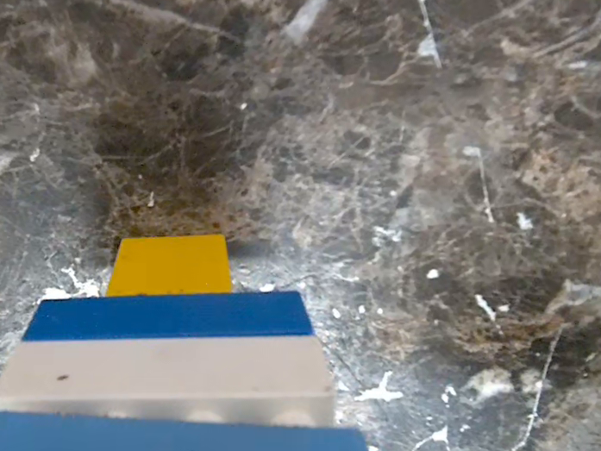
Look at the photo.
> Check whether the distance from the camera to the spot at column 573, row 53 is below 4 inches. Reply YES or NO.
NO
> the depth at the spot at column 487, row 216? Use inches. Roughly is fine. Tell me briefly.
Estimated at 8 inches.
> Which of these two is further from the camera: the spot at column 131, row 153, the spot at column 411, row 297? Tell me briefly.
the spot at column 411, row 297
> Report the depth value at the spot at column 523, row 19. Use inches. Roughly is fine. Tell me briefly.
About 7 inches from the camera.
